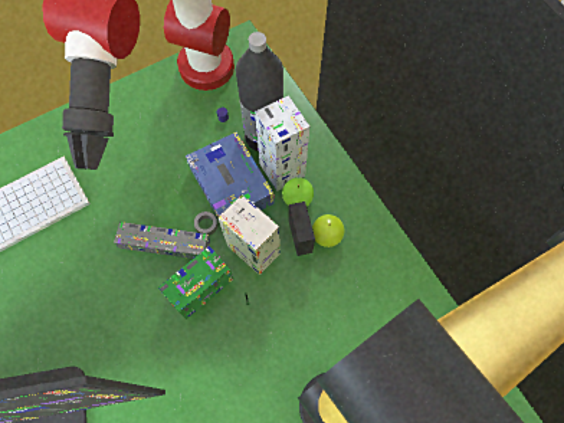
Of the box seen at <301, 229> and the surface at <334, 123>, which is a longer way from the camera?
the surface at <334, 123>
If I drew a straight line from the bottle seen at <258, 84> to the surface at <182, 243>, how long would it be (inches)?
approx. 13.7 inches
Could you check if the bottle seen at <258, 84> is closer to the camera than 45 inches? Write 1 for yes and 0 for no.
1
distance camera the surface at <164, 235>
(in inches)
approx. 39.1 inches
